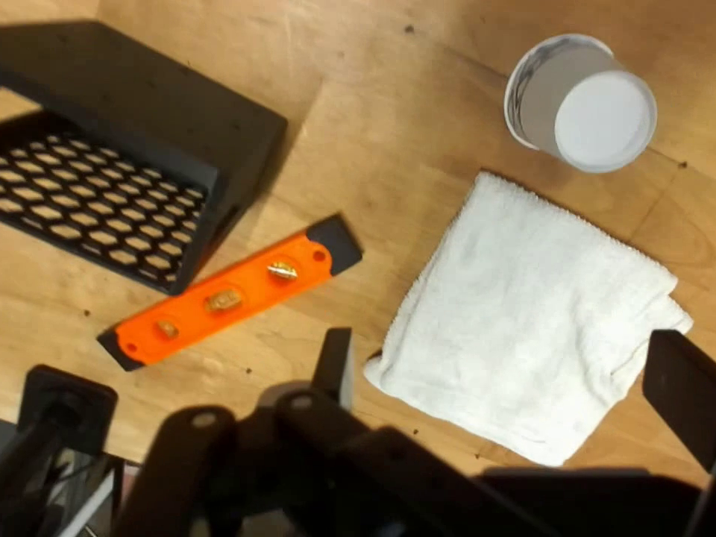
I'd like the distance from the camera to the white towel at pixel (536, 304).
Close to 422 mm.
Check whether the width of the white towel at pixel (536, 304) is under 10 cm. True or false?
False
